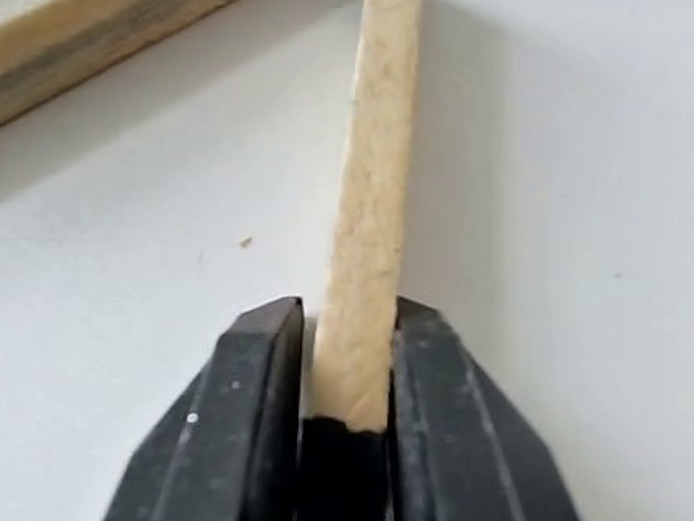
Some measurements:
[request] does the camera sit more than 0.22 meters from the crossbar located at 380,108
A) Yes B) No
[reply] B)
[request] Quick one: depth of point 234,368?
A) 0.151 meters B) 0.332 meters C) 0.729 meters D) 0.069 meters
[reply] D)
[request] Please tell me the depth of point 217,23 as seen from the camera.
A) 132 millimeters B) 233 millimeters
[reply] A)
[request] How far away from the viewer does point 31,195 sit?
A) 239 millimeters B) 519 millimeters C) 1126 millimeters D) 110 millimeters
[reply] D)
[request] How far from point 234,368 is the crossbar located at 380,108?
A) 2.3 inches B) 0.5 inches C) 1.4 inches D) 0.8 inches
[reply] A)
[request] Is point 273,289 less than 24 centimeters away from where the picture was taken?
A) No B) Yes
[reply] B)
